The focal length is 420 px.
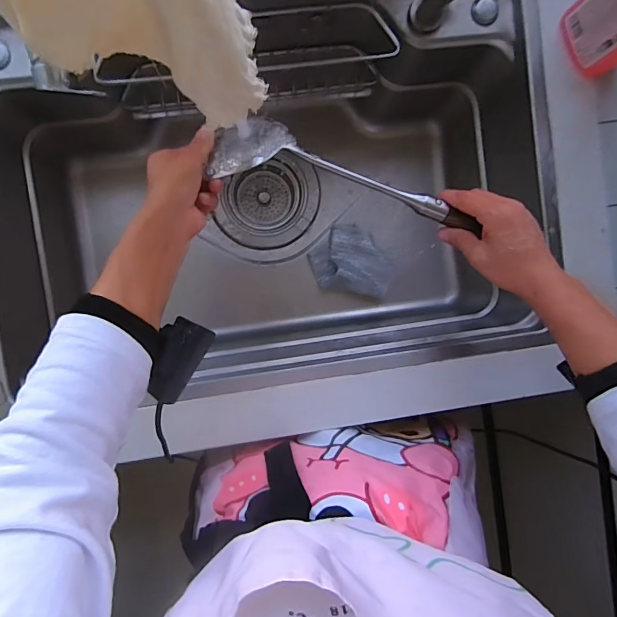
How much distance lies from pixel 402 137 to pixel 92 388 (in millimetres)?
631

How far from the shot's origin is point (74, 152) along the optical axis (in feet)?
2.08

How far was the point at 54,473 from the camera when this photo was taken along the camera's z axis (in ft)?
0.77

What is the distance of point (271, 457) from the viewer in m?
0.45

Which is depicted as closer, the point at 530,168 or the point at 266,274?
the point at 530,168

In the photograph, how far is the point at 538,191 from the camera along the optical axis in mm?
524

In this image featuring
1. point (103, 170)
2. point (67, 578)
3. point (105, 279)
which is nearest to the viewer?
point (67, 578)

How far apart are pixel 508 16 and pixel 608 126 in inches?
7.11

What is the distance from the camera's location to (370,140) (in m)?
0.72

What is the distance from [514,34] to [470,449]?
511 millimetres

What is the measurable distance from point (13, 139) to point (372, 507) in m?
0.60

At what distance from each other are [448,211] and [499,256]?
71mm

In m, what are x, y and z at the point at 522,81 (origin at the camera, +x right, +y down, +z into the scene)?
(0.261, -0.277, 0.523)

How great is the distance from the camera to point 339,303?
725 mm

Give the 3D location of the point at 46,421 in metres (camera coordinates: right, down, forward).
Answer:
(-0.158, 0.068, 0.245)

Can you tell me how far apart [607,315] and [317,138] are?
1.612ft

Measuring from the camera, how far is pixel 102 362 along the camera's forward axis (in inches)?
10.90

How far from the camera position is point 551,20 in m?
0.51

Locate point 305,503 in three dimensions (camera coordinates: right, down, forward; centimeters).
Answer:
(-0.4, 17.7, 37.9)

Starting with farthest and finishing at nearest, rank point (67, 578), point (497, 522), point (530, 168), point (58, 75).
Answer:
point (497, 522) → point (530, 168) → point (58, 75) → point (67, 578)

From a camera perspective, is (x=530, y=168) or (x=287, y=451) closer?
(x=287, y=451)

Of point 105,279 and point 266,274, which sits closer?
point 105,279

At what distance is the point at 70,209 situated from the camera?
632 mm
